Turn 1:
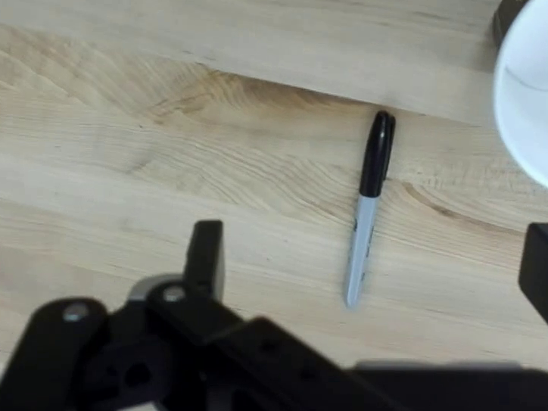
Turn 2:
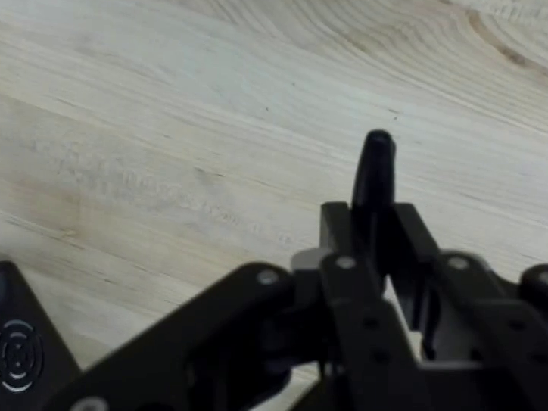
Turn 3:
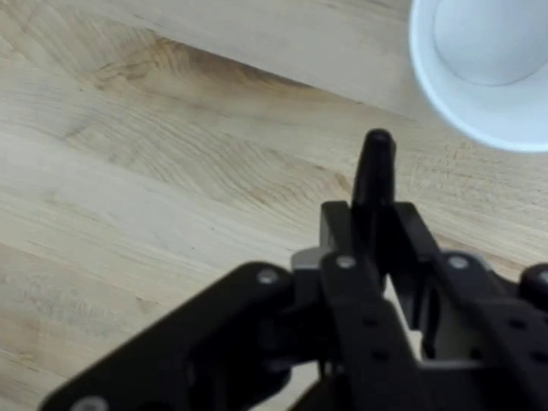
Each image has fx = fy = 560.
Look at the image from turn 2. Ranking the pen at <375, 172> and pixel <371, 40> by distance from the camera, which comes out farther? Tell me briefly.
Pixel <371, 40>.
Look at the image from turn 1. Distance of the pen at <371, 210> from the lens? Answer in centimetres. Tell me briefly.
It's 33.1 cm away.
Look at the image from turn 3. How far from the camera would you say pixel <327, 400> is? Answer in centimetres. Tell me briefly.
It's roughly 9.0 cm from the lens.
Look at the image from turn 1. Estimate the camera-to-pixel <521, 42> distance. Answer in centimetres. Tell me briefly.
Maybe 26.9 cm.
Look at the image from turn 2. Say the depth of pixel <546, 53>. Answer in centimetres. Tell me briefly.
About 24.0 cm.
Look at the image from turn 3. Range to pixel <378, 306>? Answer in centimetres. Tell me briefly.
10.4 cm, roughly.
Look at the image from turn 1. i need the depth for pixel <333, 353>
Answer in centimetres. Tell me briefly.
39.8 cm from the camera.
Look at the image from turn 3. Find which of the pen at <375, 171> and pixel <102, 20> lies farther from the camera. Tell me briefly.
It's pixel <102, 20>.
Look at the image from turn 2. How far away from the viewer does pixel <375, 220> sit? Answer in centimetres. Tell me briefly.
I'd estimate 16.4 cm.
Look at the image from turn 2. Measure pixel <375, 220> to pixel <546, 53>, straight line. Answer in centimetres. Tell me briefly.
Around 13.6 cm.
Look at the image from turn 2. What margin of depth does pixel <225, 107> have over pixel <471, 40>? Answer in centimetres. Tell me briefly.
4.3 cm more distance.
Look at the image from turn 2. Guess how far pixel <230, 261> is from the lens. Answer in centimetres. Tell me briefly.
Looks like 33.9 cm.
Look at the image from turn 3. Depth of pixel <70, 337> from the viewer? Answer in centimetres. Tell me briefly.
It's roughly 39.8 cm from the lens.
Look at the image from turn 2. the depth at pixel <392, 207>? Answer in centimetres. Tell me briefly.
Depth: 16.3 cm.
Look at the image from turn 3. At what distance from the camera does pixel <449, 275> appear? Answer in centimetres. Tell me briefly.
Roughly 12.4 cm.
